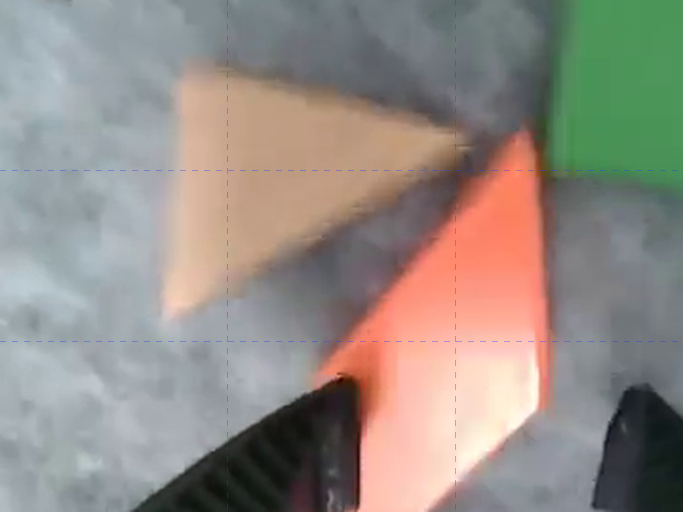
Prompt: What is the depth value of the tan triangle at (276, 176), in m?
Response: 0.117 meters.

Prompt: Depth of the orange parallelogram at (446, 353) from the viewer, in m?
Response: 0.109 meters.

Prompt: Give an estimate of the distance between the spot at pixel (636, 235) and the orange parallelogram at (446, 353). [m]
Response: 0.032 meters.

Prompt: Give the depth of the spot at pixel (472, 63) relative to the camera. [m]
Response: 0.112 meters.

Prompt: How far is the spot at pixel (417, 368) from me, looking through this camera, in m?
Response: 0.112 meters.

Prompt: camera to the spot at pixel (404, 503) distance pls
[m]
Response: 0.119 meters.

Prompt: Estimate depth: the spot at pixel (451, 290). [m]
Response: 0.107 meters.

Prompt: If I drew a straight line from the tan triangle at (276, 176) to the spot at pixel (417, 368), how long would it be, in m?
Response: 0.032 meters.

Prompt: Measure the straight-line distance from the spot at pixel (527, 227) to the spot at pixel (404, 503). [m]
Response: 0.043 meters.

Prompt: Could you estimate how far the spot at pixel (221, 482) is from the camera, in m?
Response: 0.104 meters.

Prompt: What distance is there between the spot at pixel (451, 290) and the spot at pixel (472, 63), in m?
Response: 0.030 meters.

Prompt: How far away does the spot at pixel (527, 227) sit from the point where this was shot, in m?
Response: 0.104 meters.

